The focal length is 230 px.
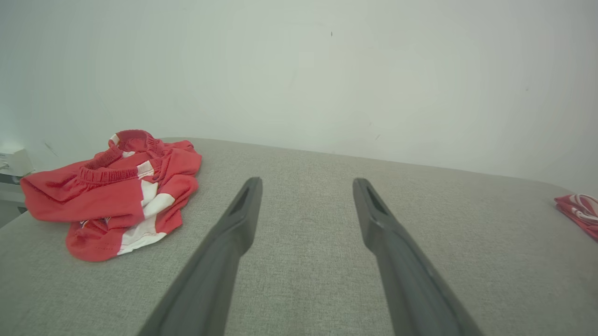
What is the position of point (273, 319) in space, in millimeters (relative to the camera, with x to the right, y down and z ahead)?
(-23, 120, 185)

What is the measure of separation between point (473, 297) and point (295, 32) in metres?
0.602

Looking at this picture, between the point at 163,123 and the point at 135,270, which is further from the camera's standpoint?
the point at 163,123

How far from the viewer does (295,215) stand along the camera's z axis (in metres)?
0.283

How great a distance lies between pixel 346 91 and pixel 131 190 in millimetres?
529

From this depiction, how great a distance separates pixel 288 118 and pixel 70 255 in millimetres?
528

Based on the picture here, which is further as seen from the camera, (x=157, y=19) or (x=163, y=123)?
(x=163, y=123)

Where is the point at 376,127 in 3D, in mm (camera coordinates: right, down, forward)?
(218, -142, 646)

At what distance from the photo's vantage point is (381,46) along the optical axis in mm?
551

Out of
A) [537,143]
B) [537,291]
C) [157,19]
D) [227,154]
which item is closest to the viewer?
[537,291]

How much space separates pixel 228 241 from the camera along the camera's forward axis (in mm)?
73

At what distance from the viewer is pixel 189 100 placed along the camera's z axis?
0.619 meters

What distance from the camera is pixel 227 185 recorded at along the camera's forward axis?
32.6 cm

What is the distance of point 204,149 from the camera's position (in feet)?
1.427

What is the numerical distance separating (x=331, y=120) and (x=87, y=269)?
1.899ft

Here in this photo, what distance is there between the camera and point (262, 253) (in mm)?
234

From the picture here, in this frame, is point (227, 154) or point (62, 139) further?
point (62, 139)

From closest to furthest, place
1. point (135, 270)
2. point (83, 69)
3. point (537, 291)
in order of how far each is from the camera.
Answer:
point (135, 270), point (537, 291), point (83, 69)

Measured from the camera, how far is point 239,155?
42.3 cm

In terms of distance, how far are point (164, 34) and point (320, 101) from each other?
1.400 feet

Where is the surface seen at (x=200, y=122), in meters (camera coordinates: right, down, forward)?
(-0.290, -0.158, 0.646)

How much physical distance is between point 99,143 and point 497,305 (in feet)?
3.194

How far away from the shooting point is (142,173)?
0.294 m
